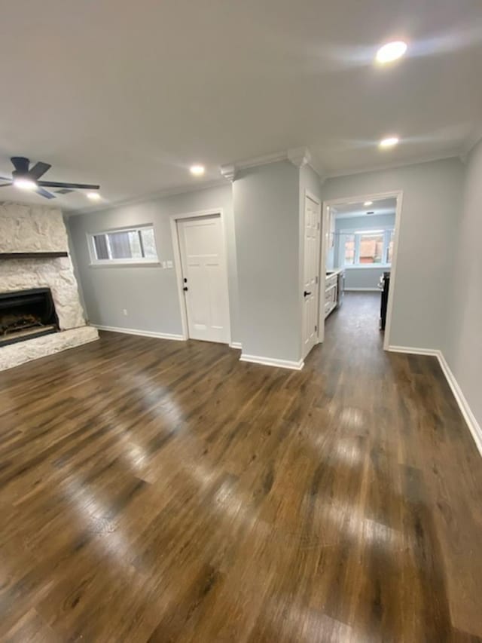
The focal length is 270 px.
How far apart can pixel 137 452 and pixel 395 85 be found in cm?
323

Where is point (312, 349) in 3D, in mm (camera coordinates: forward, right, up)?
(3988, 1064, -417)

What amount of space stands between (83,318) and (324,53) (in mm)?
5451

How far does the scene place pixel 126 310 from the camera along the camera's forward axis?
17.9ft

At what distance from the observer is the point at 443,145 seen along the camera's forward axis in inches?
114

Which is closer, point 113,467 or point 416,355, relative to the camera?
point 113,467

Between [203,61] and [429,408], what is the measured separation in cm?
318

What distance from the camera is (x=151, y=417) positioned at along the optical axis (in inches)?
102

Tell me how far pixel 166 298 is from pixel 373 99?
12.7 ft

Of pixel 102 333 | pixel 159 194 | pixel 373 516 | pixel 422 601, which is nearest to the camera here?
pixel 422 601

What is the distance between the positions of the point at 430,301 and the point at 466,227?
101 centimetres

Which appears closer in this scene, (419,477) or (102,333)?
(419,477)

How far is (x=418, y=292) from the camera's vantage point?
3562mm

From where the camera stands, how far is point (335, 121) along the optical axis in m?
2.25

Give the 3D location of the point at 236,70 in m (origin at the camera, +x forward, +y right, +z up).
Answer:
(1.58, -0.02, 1.49)

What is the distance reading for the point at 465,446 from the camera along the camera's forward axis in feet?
6.63

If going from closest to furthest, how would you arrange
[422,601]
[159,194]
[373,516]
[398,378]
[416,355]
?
[422,601]
[373,516]
[398,378]
[416,355]
[159,194]

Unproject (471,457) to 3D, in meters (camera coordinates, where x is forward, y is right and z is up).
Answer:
(1.92, 1.66, -0.98)

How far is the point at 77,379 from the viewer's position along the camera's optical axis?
139 inches

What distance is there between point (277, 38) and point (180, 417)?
275cm

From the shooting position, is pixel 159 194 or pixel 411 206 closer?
pixel 411 206

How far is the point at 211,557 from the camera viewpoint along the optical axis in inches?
53.4

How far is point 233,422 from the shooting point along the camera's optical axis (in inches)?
95.7
